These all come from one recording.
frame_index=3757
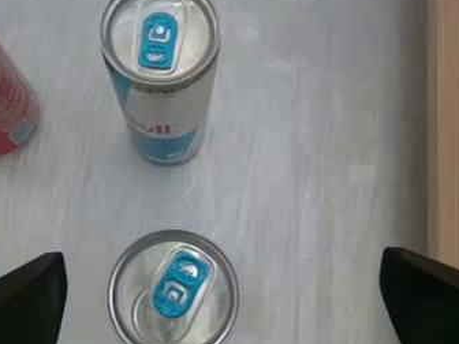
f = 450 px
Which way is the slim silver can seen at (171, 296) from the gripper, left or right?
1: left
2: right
1
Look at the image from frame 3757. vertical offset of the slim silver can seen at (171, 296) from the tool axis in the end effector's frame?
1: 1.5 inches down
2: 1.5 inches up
1
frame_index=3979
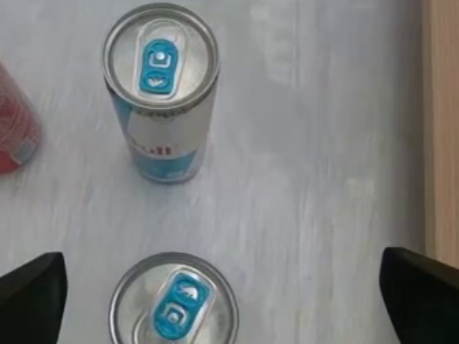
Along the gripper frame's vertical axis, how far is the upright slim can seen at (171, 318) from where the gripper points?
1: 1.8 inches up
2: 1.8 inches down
2
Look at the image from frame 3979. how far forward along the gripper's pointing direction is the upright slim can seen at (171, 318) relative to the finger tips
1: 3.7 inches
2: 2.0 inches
2
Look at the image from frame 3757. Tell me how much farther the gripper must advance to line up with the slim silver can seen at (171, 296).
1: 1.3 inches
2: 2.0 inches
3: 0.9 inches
2
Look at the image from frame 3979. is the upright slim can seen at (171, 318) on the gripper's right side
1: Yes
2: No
2
